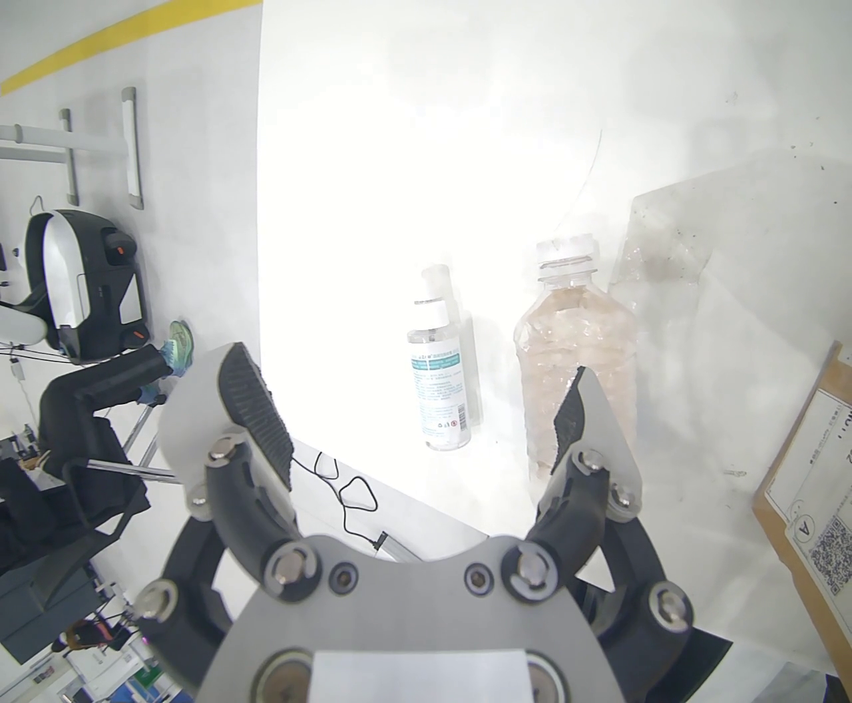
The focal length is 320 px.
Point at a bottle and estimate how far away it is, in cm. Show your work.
Position in the image: (433, 340)
Endpoints: (411, 364), (461, 357)
Apparent size = sqrt((461 - 411)**2 + (364 - 357)**2) = 50 px
True size ~ 3.7 cm
Distance = focal length * true size / apparent size = 320 * 3.7 / 50 = 23.7 cm
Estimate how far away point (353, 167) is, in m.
0.250
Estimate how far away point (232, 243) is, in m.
1.173
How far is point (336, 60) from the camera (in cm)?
23.0
